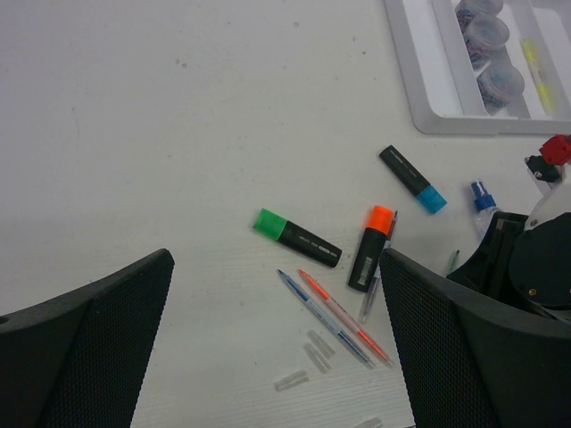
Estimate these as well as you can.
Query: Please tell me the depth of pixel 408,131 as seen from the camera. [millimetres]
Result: It's 483 mm away.
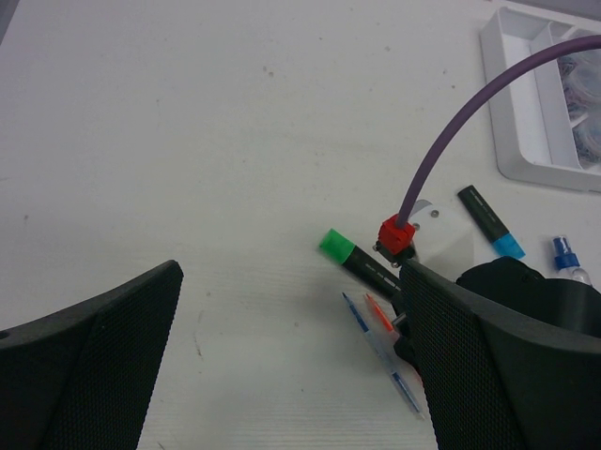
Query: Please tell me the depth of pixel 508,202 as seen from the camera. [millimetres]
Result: It's 468 mm away.
